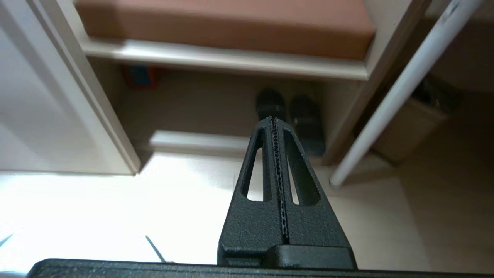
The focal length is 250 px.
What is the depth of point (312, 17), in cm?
56.3
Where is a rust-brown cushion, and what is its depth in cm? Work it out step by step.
Location: (311, 27)
Edge pixels: (85, 30), (374, 30)
Span in the image = 374 - 85 = 289 px
Actual span: about 68.7 cm
Depth = focal length * actual span / span in the image = 250 * 68.7 / 289 = 59.4 cm
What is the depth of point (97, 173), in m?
0.841
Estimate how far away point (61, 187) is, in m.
0.822
